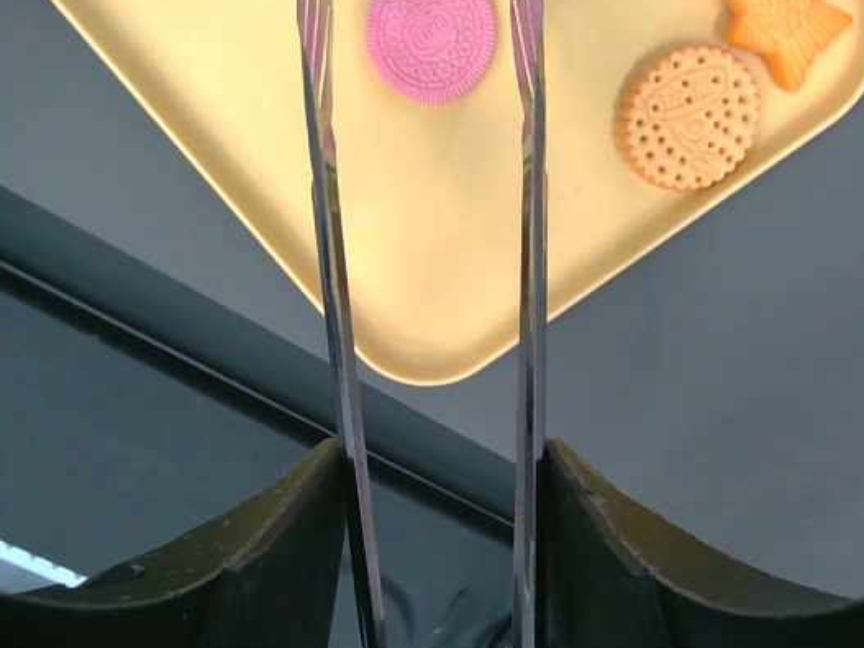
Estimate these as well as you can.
forward distance from the fingertips along the gripper's axis to the round orange cookie at pixel 686,112: 127mm
depth reading for the pink cookie at pixel 432,17: 215mm
the round orange cookie at pixel 686,112 L-R distance from jaws: 82mm to the right
side offset from the gripper to the pink cookie at pixel 432,17: 5mm to the left
